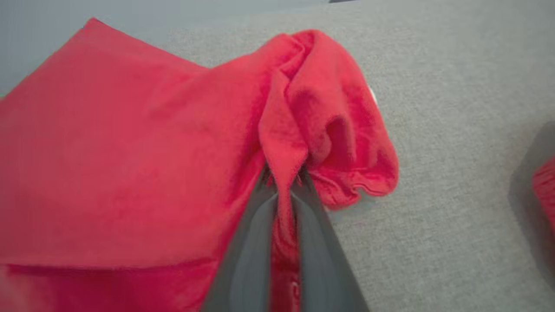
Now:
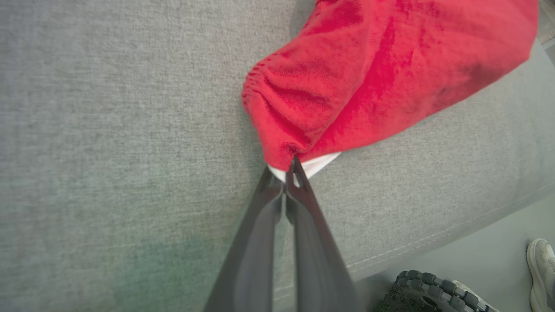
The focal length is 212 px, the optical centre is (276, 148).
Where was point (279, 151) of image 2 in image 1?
moved
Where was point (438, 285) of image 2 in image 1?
out of view
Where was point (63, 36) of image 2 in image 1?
out of view
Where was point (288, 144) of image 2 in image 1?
moved
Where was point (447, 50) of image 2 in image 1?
out of view
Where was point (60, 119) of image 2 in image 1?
out of view
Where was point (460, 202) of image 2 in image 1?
out of view
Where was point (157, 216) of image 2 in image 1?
out of view
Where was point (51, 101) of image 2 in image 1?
out of view
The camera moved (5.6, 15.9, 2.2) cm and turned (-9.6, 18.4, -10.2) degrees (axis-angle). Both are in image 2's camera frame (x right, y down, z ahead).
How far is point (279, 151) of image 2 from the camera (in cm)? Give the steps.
Match in image 1: it moved, so can't triangulate
Estimated depth ~ 9.6 cm
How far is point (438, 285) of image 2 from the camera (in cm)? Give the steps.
Match in image 1: out of view, so can't triangulate
Estimated depth ~ 36.3 cm
